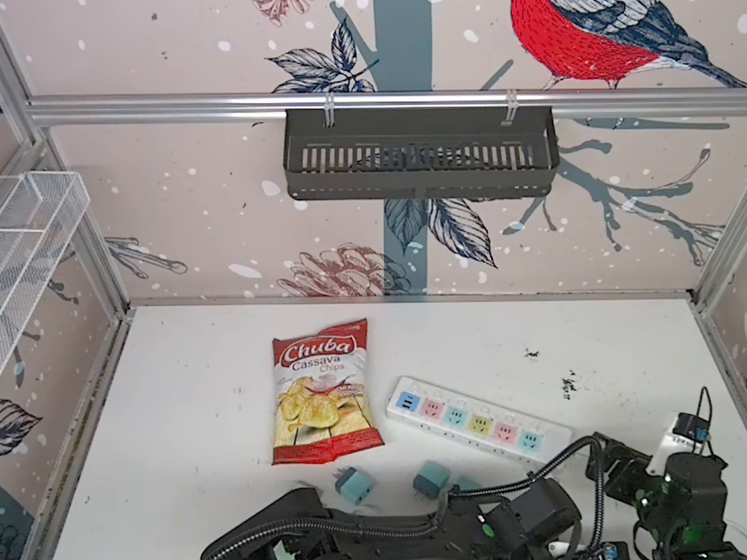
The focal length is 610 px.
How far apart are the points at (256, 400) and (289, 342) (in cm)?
12.4
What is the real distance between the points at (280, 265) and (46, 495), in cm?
58.3
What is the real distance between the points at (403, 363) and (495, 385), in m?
0.170
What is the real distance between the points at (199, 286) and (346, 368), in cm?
40.1
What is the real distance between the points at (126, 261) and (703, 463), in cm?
105.2
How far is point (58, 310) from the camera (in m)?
1.097
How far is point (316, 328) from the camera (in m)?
1.184
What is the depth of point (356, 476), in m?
0.959
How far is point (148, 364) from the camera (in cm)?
114.6
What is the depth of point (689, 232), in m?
1.165
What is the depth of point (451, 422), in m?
1.010
